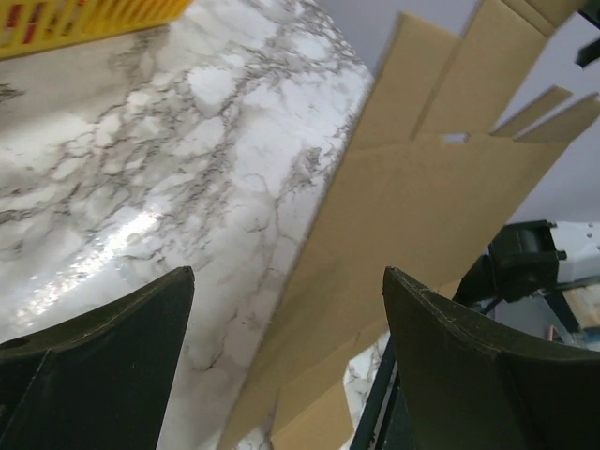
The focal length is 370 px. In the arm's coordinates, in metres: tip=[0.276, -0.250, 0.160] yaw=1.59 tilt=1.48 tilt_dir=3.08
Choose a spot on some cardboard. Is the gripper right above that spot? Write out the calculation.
Cardboard: pixel (417, 202)
Where the gripper would land: (155, 349)
Offset right in the image ≈ 0.058 m
Offset up in the image ≈ 0.047 m
Image right, in the arm's axes = (cos(yaw), sin(yaw)) = (cos(1.59), sin(1.59)) = (-0.019, 1.000)
Image up, in the arm's axes = (-sin(yaw), cos(yaw)) = (-1.000, -0.019)
Move = offset right × image right + offset up × image up = 0.058 × (-0.019, 1.000) + 0.047 × (-1.000, -0.019) = (-0.048, 0.057) m
Goal = tip + move = (0.276, -0.250) + (-0.048, 0.057) = (0.228, -0.193) m
Length of the move = √((-0.048)² + 0.057²) = 0.075 m
Lined up (within 0.02 m)? 0.075 ≥ 0.02, so no
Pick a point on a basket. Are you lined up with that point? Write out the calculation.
Basket: pixel (34, 25)
Where the gripper would land: (155, 349)
Offset right in the image ≈ -0.136 m
Offset up in the image ≈ 0.174 m
Image right, in the arm's axes = (cos(yaw), sin(yaw)) = (cos(1.59), sin(1.59)) = (-0.019, 1.000)
Image up, in the arm's axes = (-sin(yaw), cos(yaw)) = (-1.000, -0.019)
Move = offset right × image right + offset up × image up = -0.136 × (-0.019, 1.000) + 0.174 × (-1.000, -0.019) = (-0.171, -0.139) m
Goal = tip + move = (0.276, -0.250) + (-0.171, -0.139) = (0.105, -0.389) m
Length of the move = √((-0.171)² + (-0.139)²) = 0.220 m
Lined up (within 0.02 m)? 0.220 ≥ 0.02, so no
